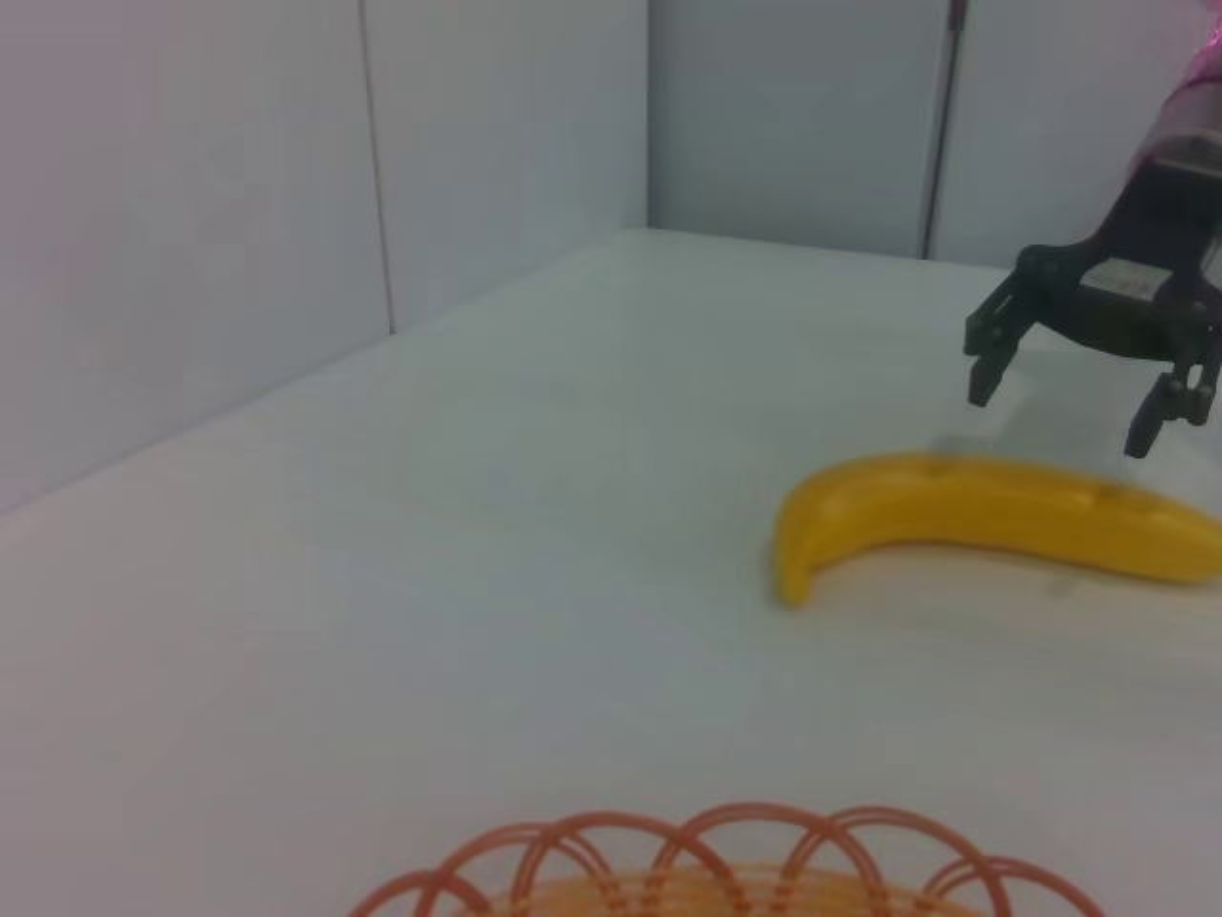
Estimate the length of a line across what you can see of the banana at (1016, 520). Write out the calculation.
True size ~ 16.3 cm
Opposite edges: (775, 534), (1195, 511)
Apparent size = sqrt((1195 - 775)**2 + (534 - 511)**2) = 421 px
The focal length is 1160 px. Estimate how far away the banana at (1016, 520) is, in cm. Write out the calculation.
Depth = focal length * true size / apparent size = 1160 * 16.3 / 421 = 44.9 cm
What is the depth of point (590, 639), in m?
0.430
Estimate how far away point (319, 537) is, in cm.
50.2
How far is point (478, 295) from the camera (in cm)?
80.7
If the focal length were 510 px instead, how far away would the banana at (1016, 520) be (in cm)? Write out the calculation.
Depth = focal length * true size / apparent size = 510 * 16.3 / 421 = 19.7 cm
